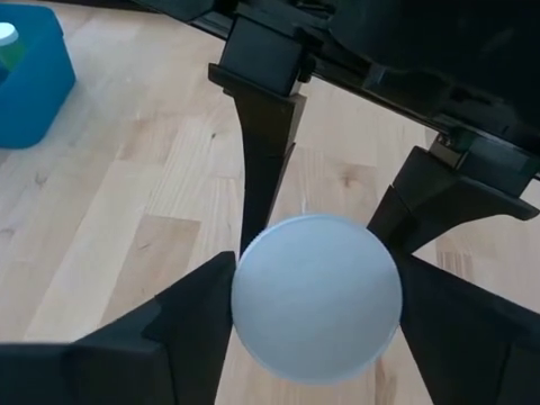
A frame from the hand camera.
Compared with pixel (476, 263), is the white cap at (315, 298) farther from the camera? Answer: No
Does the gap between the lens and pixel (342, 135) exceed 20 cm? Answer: Yes
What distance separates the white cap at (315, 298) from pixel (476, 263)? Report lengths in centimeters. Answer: 23.2
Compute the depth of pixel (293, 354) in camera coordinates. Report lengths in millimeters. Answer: 92
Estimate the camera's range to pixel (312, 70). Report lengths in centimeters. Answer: 12.0
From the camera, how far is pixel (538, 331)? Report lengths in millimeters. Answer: 59
